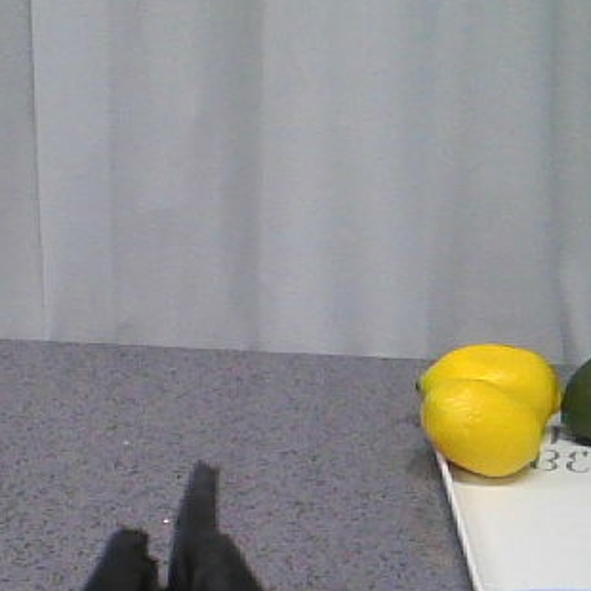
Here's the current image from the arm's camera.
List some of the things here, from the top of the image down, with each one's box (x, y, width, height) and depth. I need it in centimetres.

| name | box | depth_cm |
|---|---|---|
| yellow fruit | [418, 343, 142, 76] | 60.4 |
| yellow fruit | [421, 377, 126, 100] | 55.9 |

